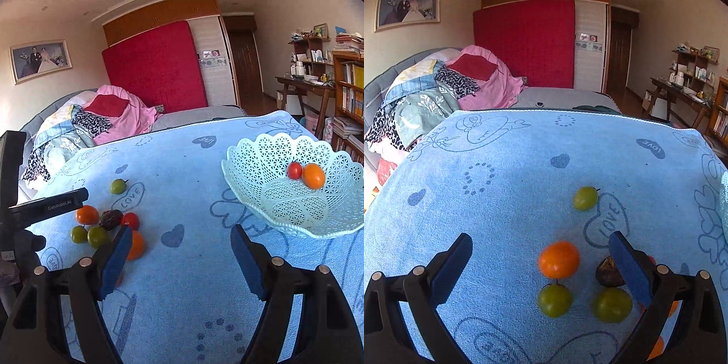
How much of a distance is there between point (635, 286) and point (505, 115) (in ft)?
1.39

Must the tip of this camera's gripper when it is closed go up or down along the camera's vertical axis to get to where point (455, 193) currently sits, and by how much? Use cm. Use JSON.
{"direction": "up", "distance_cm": 2.1}

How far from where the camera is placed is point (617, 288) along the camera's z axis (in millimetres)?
115

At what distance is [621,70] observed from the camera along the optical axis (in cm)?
399.0

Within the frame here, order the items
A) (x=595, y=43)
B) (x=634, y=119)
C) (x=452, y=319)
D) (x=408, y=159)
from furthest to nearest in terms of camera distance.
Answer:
(x=595, y=43) → (x=634, y=119) → (x=408, y=159) → (x=452, y=319)

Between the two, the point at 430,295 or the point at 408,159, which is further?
the point at 408,159

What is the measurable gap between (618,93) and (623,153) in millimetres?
4149

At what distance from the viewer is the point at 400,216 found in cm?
18.0

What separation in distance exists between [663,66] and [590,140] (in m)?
3.38

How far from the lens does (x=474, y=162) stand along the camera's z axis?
266 millimetres

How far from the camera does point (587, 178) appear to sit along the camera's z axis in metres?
0.25

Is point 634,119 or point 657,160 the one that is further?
point 634,119

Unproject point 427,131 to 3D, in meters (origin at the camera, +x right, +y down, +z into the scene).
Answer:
(-0.563, -0.248, 0.660)

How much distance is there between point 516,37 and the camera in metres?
2.08

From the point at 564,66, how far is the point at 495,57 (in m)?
1.30

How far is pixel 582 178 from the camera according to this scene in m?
0.25

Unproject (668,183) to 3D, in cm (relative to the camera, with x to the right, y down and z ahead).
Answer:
(20.9, 0.2, 24.0)

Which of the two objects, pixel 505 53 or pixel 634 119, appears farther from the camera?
pixel 505 53

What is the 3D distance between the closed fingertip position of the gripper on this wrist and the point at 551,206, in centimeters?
8.1

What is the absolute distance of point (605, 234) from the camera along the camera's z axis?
0.18m

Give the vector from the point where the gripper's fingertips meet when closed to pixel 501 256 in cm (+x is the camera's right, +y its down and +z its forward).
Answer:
(-4.1, 3.9, 3.0)

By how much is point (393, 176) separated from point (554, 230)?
1.014 feet

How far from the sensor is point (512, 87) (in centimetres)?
167.6

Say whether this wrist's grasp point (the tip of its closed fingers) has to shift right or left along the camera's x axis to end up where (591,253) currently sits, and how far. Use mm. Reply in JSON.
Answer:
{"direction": "right", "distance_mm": 53}

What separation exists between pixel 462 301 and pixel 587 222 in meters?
0.16

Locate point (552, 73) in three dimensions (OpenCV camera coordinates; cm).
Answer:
(11.7, -179.2, 244.5)

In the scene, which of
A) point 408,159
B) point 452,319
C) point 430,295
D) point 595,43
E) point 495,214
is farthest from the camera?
point 595,43
